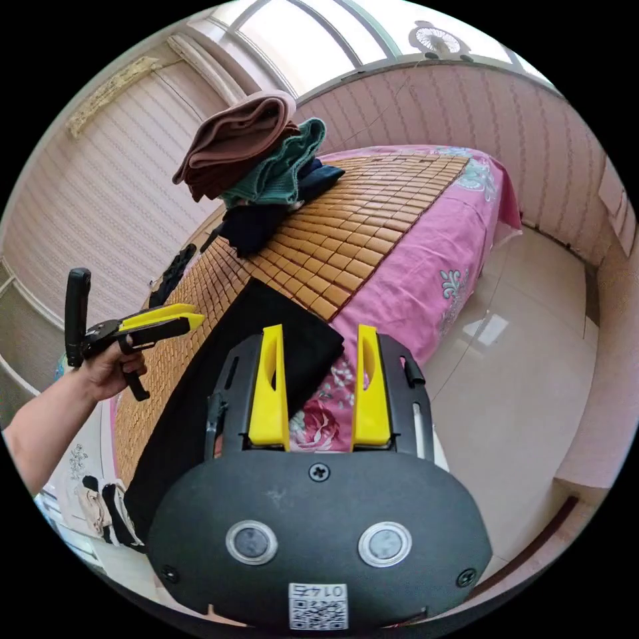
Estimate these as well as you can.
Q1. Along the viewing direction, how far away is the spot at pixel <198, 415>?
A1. Around 26.1cm

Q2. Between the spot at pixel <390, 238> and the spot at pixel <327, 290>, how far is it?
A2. Around 11.6cm

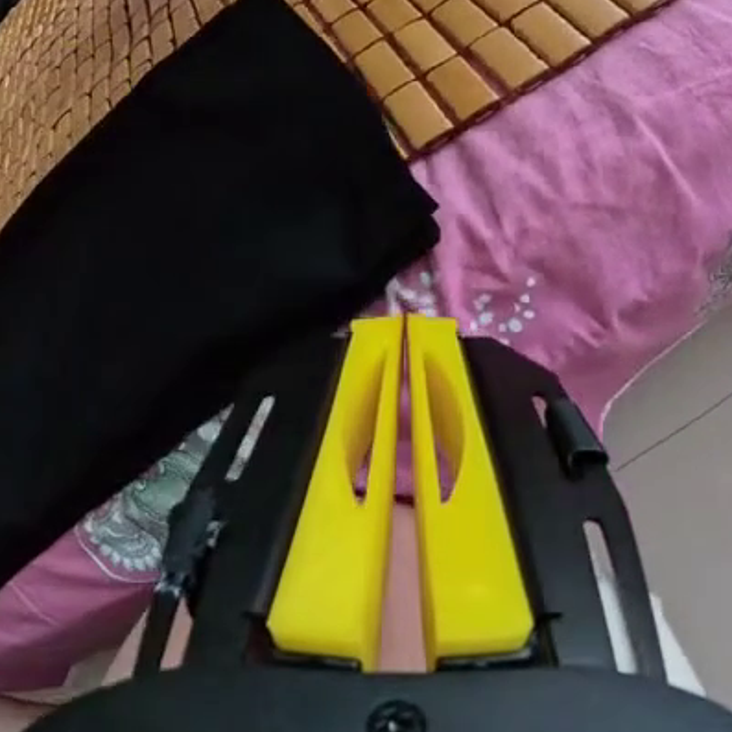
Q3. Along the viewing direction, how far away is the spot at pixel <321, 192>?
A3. Around 21.8cm

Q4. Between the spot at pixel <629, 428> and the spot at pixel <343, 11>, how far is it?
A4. Around 56.6cm

